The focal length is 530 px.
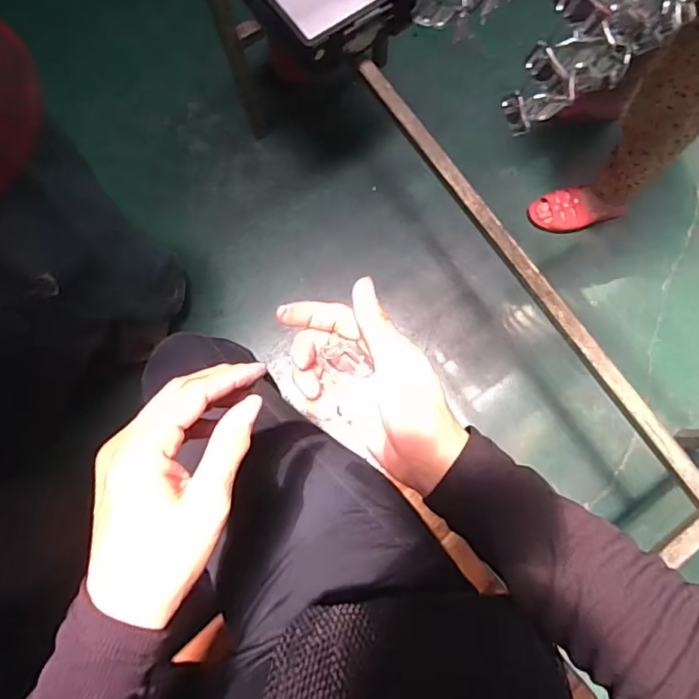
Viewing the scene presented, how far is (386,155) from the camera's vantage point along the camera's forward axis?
1.262 metres

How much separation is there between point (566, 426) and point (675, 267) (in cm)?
47.5

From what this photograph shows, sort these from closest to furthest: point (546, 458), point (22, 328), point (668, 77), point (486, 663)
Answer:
point (486, 663) → point (22, 328) → point (668, 77) → point (546, 458)

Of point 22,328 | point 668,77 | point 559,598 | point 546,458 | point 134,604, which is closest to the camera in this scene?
point 134,604

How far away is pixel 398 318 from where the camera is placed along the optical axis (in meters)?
1.225

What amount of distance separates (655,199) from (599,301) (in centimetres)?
30.3

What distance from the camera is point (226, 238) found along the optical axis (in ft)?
4.093

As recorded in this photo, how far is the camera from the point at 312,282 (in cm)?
124.7

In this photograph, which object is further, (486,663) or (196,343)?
(196,343)

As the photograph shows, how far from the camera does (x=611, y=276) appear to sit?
1.228m

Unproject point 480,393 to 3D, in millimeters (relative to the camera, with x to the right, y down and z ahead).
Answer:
(297, 91, 1199)

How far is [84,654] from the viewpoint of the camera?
0.249m

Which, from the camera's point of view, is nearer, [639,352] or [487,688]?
[487,688]

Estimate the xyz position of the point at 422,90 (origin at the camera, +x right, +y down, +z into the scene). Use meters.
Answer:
(0.181, -0.650, 1.237)

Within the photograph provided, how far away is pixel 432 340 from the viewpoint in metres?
1.214

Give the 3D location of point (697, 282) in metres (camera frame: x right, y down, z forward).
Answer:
(0.832, -0.164, 1.215)

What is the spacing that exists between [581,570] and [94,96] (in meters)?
1.427

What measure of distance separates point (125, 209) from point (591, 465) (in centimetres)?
116.9

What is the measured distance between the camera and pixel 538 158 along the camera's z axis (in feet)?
4.175

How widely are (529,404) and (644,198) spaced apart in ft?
1.948

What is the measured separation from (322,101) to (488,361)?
0.738 m

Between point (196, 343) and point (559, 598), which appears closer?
point (559, 598)

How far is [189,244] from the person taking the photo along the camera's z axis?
1.219m
